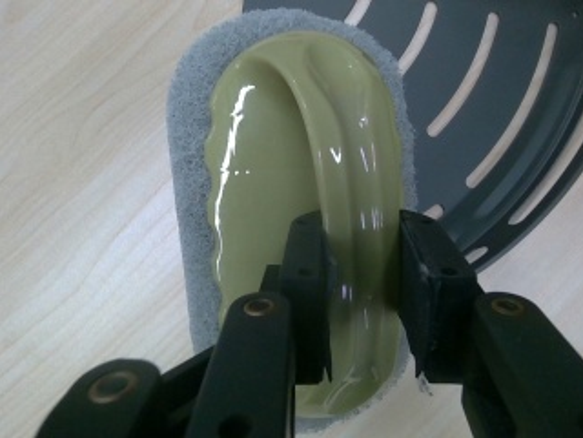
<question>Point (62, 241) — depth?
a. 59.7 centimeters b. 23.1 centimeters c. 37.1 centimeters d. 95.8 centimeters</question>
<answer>b. 23.1 centimeters</answer>
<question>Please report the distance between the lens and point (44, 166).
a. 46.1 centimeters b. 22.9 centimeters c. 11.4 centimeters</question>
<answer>b. 22.9 centimeters</answer>
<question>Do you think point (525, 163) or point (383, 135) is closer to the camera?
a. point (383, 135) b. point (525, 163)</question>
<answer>a. point (383, 135)</answer>
